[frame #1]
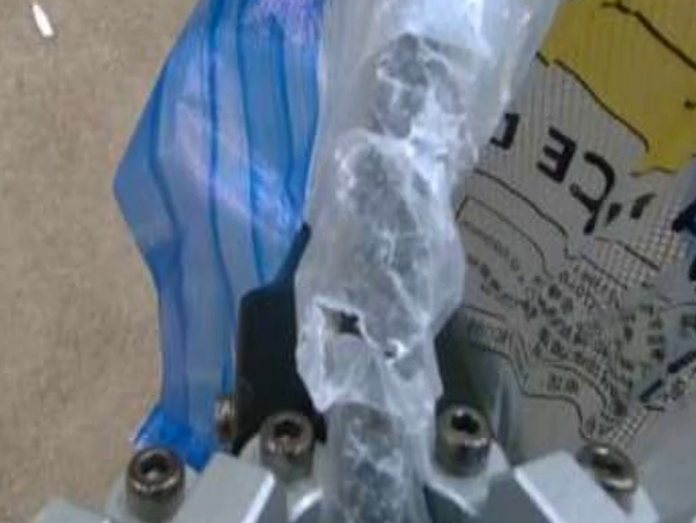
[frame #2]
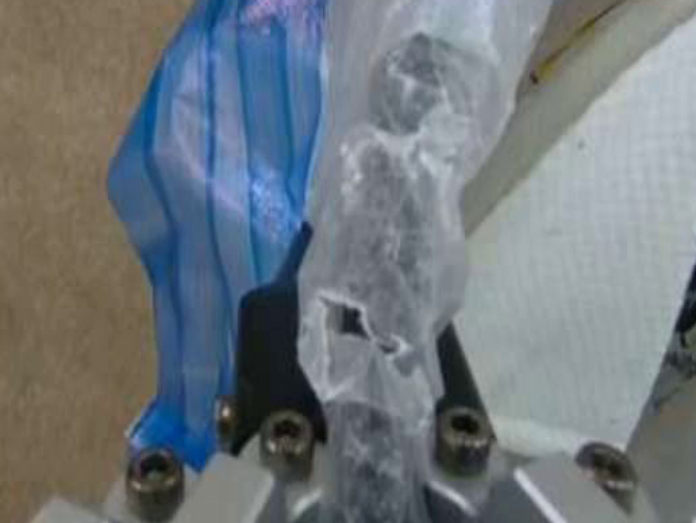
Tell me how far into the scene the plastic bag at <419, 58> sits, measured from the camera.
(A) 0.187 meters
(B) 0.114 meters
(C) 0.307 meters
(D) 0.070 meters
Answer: B
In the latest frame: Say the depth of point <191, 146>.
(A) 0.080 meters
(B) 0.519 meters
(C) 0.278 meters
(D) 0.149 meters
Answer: D
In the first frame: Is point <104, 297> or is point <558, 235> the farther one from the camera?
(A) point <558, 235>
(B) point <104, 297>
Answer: B
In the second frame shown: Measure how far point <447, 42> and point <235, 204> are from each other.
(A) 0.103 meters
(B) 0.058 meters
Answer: B
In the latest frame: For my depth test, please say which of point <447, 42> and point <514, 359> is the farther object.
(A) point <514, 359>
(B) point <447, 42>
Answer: A
